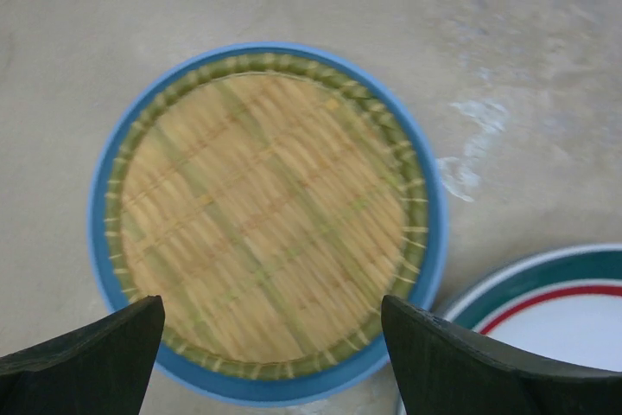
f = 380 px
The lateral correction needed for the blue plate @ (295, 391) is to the right.
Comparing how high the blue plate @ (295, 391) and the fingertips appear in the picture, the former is lower.
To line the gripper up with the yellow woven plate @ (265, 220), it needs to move 0.003 m to the left.
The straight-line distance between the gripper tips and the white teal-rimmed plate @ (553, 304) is 0.151 m.
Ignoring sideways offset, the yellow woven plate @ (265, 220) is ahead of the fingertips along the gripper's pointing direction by 0.074 m.
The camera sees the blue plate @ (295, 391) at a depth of 0.201 m.
